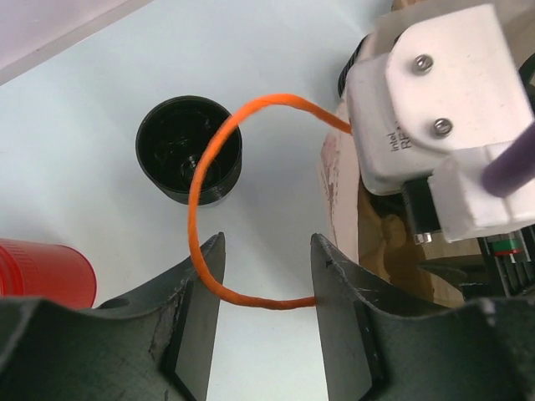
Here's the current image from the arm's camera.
How far must I push the gripper forward so the fingertips line up with the red cup (centimeters)?
=> Around 6.1 cm forward.
Where's the red cup relative to the claw, left or right?
=> Confirmed: left.
